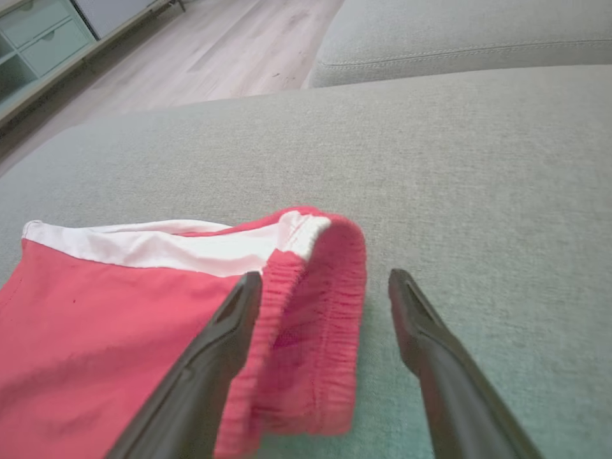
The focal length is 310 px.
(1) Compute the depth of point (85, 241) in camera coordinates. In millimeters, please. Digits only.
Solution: 244
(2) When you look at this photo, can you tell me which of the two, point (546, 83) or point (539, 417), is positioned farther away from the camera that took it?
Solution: point (546, 83)
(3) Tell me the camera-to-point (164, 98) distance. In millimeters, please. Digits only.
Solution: 1513
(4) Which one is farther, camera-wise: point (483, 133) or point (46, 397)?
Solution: point (483, 133)
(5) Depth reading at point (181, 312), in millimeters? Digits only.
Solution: 183
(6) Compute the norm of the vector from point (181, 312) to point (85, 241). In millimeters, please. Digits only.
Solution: 120
